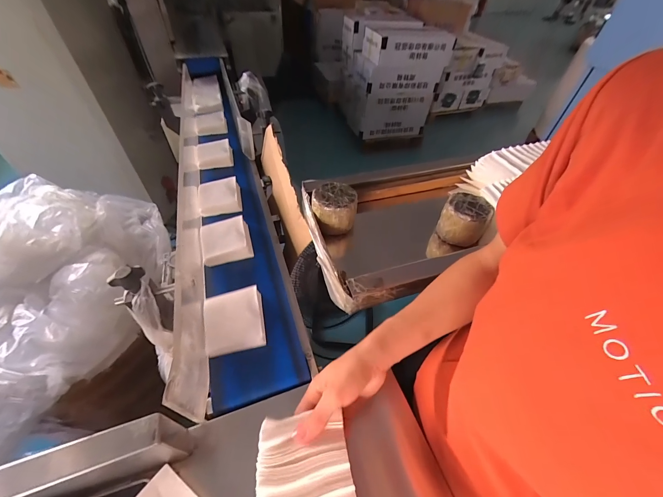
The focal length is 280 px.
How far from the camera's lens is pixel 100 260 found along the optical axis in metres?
0.733

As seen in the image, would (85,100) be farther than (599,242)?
Yes

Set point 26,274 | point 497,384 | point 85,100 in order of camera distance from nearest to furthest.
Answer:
point 497,384 → point 26,274 → point 85,100

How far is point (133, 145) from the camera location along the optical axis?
145.6 centimetres

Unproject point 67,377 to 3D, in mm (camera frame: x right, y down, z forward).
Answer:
(-543, 265, 585)

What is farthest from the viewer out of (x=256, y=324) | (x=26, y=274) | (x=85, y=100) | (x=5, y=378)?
(x=85, y=100)

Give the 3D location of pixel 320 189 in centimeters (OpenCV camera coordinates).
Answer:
(-2.1, -11.9, 56.9)

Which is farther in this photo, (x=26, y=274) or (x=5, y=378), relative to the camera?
(x=26, y=274)

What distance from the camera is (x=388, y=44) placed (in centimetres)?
238.9

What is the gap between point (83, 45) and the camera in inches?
42.71

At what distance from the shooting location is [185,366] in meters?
0.371

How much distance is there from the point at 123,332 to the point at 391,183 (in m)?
0.747

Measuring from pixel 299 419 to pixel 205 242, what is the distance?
0.383 metres

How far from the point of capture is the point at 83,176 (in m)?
1.479

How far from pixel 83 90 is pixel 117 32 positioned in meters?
0.296

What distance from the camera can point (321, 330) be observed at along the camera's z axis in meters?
1.310

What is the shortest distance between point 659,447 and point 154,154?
1994 millimetres

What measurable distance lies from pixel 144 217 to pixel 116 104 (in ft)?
2.522

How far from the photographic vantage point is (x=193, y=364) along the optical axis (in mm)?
391

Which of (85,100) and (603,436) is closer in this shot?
(603,436)

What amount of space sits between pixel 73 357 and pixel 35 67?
1252 millimetres

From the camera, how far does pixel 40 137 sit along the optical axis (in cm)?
132.2

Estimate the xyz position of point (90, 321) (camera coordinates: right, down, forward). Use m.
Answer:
(-0.548, 0.167, 0.646)
